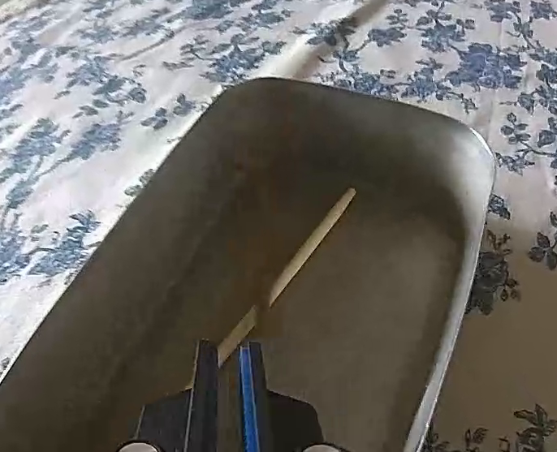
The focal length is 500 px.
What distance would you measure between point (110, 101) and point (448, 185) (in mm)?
222

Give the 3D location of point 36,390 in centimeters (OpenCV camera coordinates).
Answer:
(-7.9, 5.5, 14.6)

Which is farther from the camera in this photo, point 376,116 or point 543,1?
point 543,1

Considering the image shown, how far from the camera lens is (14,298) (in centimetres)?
21.8

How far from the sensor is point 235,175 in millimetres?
235

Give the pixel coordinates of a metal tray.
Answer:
(461, 257)

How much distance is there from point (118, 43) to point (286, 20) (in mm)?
134

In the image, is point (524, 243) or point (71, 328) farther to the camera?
point (524, 243)

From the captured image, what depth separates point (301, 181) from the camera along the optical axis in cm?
24.4

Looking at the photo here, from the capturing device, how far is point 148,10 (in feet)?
1.31

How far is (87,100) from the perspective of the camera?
0.32 m

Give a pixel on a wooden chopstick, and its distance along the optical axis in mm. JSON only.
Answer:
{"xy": [302, 257], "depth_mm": 219}

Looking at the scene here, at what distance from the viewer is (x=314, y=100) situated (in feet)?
0.73

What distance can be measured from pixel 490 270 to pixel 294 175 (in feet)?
0.34

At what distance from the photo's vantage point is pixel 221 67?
330 millimetres

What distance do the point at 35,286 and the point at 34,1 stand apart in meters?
0.39

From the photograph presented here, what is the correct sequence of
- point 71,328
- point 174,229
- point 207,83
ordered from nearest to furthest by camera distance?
1. point 71,328
2. point 174,229
3. point 207,83

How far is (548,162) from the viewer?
0.838 feet

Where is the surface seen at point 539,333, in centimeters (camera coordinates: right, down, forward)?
(11.4, 4.5, 19.2)
